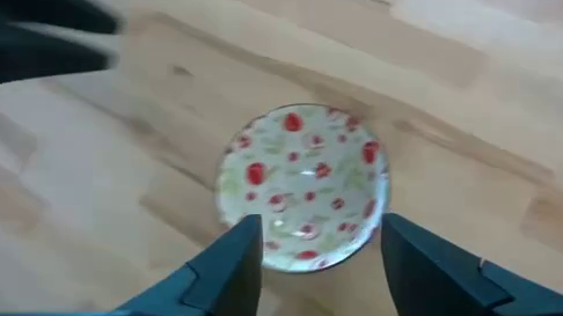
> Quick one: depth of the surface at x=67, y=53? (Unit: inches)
The depth is 7.0 in.
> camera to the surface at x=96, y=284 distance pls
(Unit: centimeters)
The depth is 32.5 cm.
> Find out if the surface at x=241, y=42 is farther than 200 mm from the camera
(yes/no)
Yes.
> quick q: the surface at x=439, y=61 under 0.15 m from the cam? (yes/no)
No.
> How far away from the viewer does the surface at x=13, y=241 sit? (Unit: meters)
That's 0.356 m.
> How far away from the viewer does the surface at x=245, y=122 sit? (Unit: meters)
It's 0.345 m away.
